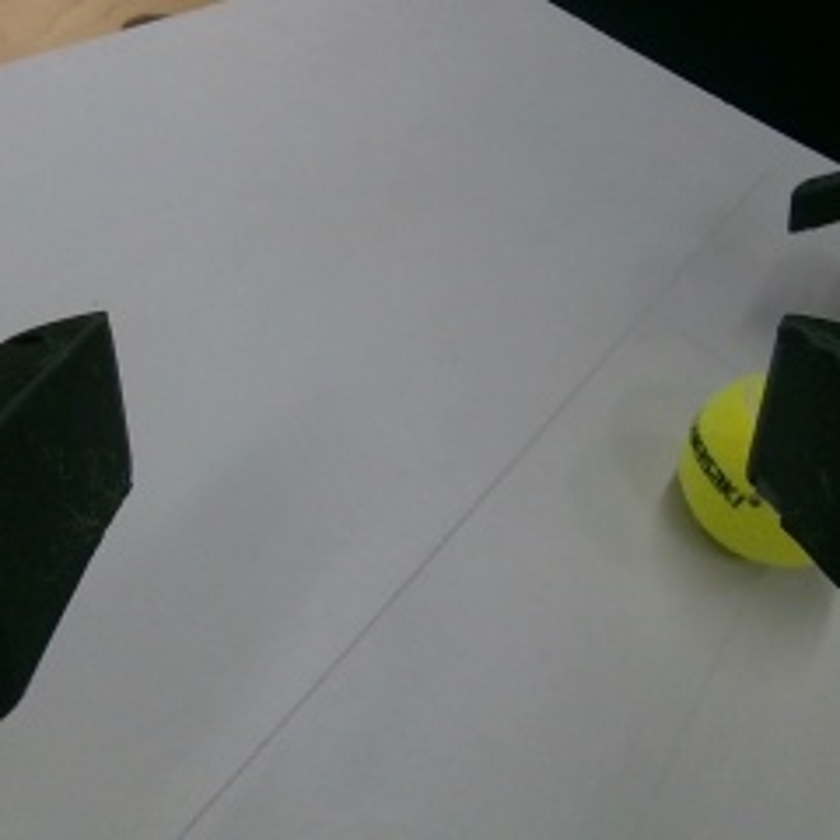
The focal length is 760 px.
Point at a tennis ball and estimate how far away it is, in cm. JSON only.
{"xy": [733, 516], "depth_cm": 24.5}
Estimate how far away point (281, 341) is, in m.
0.287
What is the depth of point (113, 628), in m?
0.209
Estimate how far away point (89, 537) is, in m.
0.086
